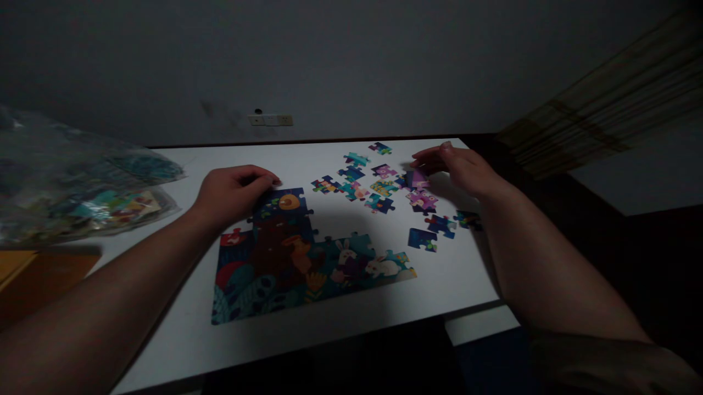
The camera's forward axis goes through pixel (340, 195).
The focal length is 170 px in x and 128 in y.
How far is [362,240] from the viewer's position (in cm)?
27.2

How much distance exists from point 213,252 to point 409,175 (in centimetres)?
37.5

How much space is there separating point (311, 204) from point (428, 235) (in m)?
0.215

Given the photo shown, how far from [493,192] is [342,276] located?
268 millimetres

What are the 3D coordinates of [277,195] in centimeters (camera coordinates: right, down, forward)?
(-11.5, 0.1, 30.8)

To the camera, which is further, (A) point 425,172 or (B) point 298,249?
(A) point 425,172

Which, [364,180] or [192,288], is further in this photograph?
[364,180]

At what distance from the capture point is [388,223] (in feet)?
0.968

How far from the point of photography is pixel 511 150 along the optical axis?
1.311 metres

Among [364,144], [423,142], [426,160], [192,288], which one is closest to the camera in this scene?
[192,288]

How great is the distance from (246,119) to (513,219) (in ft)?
4.225

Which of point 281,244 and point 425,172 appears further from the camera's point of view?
point 425,172

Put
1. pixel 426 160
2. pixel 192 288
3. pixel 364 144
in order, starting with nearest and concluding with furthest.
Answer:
1. pixel 192 288
2. pixel 426 160
3. pixel 364 144

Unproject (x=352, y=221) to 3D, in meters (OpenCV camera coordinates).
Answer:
(0.020, 0.060, 0.291)

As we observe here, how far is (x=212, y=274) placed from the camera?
226mm

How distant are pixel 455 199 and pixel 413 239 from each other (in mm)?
146

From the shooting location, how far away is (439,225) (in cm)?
30.4

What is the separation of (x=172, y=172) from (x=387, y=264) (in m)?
0.419

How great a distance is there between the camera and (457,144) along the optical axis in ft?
1.513

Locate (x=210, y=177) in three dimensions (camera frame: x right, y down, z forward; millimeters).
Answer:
(-174, -31, 226)

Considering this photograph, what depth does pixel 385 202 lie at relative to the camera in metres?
0.321

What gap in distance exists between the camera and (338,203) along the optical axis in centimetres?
31.1

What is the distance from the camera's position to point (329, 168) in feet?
1.180
